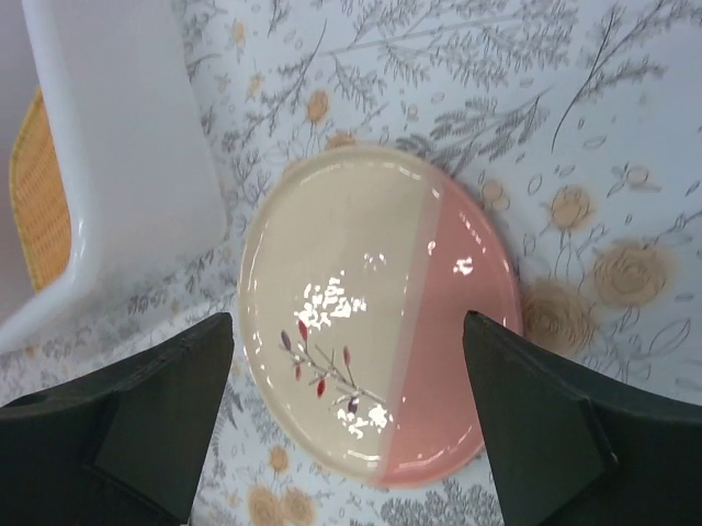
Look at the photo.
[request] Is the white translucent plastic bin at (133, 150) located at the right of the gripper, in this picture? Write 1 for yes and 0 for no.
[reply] 0
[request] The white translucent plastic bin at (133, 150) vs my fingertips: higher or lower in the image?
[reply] Higher.
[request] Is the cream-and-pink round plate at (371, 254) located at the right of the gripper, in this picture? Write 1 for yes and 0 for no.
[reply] 1
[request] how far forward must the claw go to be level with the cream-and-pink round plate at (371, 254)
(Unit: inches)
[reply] Approx. 3.9 inches.
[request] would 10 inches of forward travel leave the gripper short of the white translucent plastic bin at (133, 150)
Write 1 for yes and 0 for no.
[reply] 0
